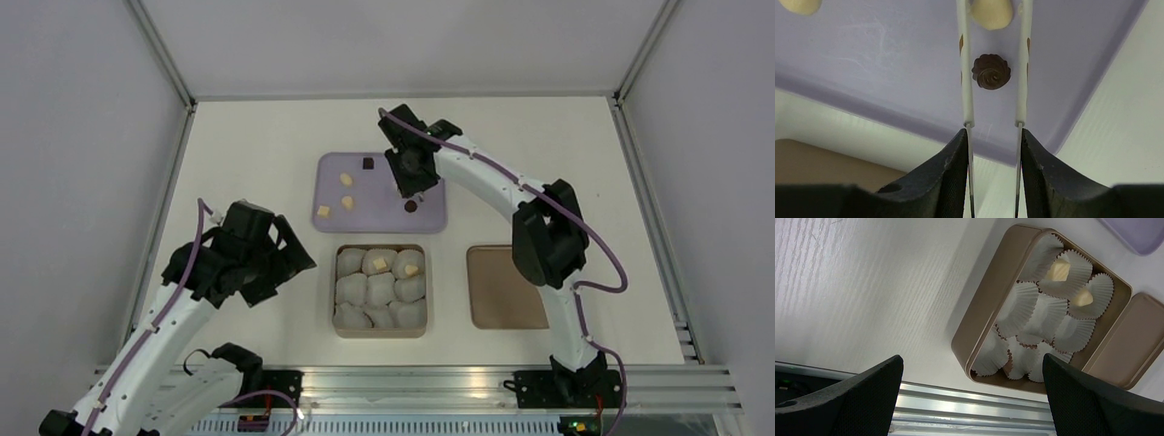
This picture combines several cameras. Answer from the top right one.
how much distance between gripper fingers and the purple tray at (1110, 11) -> 0.133 m.
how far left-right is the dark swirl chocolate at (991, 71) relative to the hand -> Left by 0.002 m.
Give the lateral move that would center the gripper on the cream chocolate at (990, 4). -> Left by 0.002 m.
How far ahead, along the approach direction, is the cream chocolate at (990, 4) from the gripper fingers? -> 0.084 m.
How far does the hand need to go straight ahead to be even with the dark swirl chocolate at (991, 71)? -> 0.064 m.
